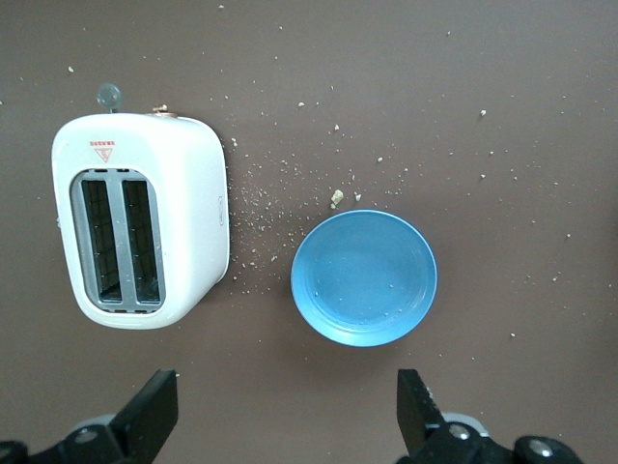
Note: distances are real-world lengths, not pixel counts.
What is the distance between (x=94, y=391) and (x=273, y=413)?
0.980 ft

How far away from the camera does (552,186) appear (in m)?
0.49

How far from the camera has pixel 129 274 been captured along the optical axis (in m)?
0.38

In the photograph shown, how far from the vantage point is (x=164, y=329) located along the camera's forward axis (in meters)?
0.57

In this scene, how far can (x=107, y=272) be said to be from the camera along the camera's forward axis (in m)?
0.39

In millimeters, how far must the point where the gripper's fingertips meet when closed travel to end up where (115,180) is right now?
287

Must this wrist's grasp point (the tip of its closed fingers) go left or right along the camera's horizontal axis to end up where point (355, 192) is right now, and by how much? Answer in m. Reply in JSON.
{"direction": "right", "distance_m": 0.069}

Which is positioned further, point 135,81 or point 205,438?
point 205,438

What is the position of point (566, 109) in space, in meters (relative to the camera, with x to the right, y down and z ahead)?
(0.318, -0.158, 0.463)

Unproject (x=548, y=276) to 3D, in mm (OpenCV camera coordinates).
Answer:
(330, 57, 516)

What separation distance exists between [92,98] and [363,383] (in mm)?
560

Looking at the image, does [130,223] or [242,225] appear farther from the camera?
[242,225]

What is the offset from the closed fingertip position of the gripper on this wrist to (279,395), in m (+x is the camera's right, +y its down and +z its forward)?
(-0.041, 0.190, 0.426)

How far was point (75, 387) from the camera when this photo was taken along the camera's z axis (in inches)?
24.01

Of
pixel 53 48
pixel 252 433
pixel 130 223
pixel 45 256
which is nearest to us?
pixel 130 223

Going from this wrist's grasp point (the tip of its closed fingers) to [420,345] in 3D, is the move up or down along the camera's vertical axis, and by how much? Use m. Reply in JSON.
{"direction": "down", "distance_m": 0.100}

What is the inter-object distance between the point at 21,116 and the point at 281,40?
36.8cm

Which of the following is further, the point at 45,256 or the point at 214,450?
the point at 214,450

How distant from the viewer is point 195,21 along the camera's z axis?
0.46 m

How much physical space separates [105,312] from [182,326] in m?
0.19

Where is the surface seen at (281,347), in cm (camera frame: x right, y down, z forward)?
(-4.7, 16.9, 56.9)

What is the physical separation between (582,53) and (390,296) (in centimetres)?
38.2

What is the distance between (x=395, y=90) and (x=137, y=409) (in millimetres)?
454

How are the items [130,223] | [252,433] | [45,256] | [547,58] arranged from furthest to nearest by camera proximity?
[252,433]
[45,256]
[547,58]
[130,223]

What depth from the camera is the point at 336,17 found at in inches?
17.86

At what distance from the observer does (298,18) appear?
45.6cm

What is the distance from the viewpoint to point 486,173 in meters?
0.49
